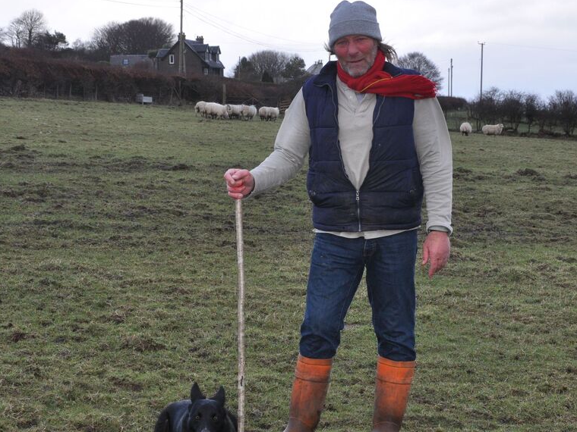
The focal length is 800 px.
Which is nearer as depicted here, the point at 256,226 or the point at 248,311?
the point at 248,311

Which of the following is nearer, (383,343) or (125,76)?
(383,343)

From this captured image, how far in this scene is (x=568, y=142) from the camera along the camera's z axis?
39.5 meters

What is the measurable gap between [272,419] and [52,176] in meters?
10.3

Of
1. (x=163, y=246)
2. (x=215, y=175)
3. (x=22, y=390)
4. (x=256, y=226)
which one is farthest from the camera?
(x=215, y=175)

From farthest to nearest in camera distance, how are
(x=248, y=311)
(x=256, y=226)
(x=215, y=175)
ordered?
(x=215, y=175), (x=256, y=226), (x=248, y=311)

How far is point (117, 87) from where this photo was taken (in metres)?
44.6

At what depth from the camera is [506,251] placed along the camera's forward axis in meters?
10.4

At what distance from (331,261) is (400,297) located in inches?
16.4

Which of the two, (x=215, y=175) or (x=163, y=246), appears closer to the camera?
(x=163, y=246)

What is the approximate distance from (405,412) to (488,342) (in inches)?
77.3

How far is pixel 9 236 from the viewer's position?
9902 millimetres

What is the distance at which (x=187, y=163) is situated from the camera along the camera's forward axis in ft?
55.4

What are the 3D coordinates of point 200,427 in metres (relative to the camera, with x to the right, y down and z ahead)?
(-0.43, 1.02, 3.84)

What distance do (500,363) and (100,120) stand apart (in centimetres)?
2323

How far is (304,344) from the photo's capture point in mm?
4310

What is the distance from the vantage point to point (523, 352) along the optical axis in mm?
6296

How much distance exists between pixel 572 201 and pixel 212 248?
26.1ft

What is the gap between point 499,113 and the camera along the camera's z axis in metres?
50.2

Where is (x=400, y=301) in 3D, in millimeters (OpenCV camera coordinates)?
(598, 456, 4257)

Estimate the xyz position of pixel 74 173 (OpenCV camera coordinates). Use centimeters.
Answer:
(-382, -75, 1450)

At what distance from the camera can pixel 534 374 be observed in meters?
5.76

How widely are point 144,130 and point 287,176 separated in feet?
67.1
